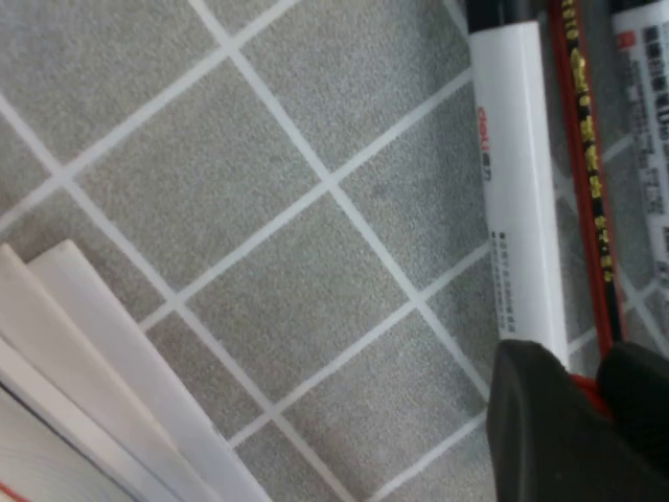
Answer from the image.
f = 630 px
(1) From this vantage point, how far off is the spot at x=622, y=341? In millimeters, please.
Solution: Somewhere near 164 millimeters.
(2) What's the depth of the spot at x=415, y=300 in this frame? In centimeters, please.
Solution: About 16.3 centimeters.
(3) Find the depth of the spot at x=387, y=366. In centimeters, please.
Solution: I'd estimate 16.6 centimeters.
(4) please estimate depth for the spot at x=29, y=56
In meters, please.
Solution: Approximately 0.141 meters.
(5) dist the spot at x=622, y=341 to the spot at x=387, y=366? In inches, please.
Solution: Around 2.4 inches.
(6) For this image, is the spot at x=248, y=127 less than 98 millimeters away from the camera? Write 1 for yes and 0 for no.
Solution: 0
